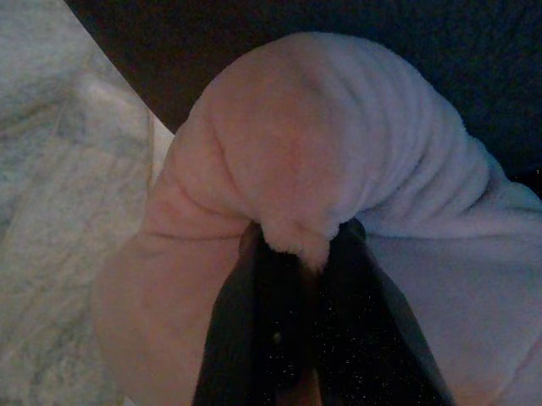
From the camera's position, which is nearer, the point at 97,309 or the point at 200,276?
the point at 200,276

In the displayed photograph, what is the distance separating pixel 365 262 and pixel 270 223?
0.80 inches

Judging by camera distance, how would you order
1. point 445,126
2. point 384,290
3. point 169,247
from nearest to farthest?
1. point 384,290
2. point 445,126
3. point 169,247

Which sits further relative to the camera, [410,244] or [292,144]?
[410,244]

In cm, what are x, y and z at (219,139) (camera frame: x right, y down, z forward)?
(-1.5, -1.5, 8.7)

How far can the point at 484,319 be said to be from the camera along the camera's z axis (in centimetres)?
9.0

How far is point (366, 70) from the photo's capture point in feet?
0.271

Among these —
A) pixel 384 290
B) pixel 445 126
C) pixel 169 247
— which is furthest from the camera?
pixel 169 247

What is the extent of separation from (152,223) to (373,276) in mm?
83

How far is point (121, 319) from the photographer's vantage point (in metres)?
0.127

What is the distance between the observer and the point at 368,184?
78mm

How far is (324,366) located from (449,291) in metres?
0.049

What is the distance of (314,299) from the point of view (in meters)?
0.068

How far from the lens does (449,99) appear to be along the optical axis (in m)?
0.105

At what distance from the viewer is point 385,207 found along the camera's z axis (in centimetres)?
9.8

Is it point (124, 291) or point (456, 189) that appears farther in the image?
point (124, 291)

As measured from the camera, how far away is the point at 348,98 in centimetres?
7.6

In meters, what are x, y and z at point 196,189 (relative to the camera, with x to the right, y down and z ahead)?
(-0.024, -0.003, 0.100)

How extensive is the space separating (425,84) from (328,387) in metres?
0.080

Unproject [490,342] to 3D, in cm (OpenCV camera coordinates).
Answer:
(5.3, 3.6, 8.6)

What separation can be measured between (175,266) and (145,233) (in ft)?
0.061

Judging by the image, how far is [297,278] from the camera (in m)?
0.066

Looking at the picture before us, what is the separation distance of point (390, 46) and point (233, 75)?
43mm
